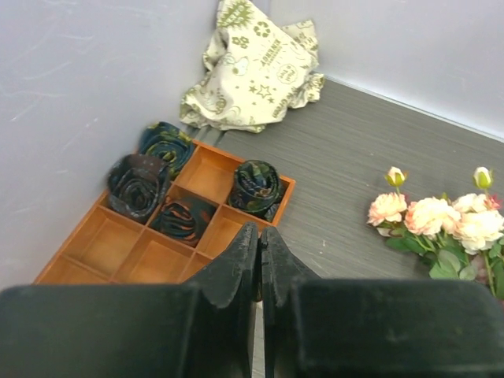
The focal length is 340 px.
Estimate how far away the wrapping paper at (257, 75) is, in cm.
66.3
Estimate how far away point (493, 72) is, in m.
0.615
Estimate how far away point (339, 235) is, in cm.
56.2
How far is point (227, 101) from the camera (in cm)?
61.3
